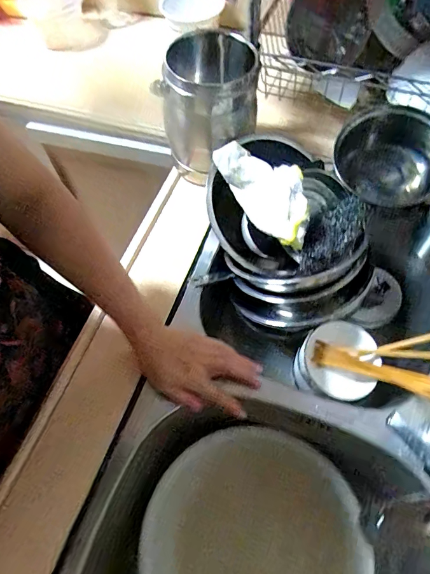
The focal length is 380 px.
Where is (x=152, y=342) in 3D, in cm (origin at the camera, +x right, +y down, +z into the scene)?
(-7.6, 6.7, 46.8)

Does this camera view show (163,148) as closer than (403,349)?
No

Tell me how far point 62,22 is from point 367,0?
657mm

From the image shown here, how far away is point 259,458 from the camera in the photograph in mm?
561

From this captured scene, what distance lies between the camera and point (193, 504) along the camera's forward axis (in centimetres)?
55.3

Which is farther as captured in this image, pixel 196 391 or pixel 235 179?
pixel 235 179

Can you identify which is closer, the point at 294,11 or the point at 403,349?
the point at 403,349

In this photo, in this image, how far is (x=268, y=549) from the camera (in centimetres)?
52.7

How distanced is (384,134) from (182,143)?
319 mm

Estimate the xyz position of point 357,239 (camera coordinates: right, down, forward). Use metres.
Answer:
(0.200, -0.067, 0.541)

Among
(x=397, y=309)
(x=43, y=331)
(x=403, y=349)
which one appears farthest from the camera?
(x=397, y=309)

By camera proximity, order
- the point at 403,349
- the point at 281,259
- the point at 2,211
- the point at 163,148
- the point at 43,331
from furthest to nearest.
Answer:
1. the point at 163,148
2. the point at 281,259
3. the point at 403,349
4. the point at 43,331
5. the point at 2,211

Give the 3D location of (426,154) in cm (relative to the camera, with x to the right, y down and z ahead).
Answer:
(31.9, -19.9, 58.0)

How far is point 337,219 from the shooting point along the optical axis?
54.0 cm

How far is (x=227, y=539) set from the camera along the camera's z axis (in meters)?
0.538

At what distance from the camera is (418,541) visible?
46.3 cm

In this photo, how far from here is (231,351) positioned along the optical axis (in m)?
0.505

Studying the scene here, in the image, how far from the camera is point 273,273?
0.552 meters

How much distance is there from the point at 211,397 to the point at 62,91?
0.930 metres

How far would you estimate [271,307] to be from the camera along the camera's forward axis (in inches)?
24.88

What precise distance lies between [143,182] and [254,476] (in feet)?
2.150

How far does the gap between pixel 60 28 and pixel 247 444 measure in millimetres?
944

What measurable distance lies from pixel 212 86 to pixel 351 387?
47.6 cm
